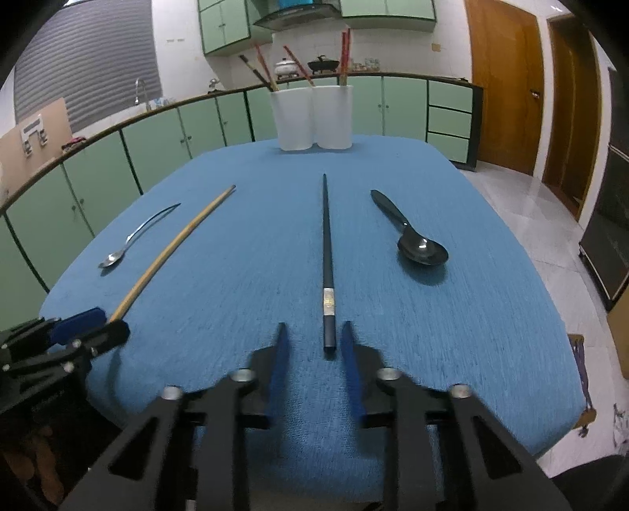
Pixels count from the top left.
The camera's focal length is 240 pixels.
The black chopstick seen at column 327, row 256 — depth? around 17.2 cm
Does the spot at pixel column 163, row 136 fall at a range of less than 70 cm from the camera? no
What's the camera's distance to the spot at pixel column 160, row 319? around 14.6 cm
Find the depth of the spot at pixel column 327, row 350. around 12.0 cm
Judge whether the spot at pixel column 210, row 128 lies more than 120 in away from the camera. no
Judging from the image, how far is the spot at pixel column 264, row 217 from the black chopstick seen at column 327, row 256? around 9.5 cm
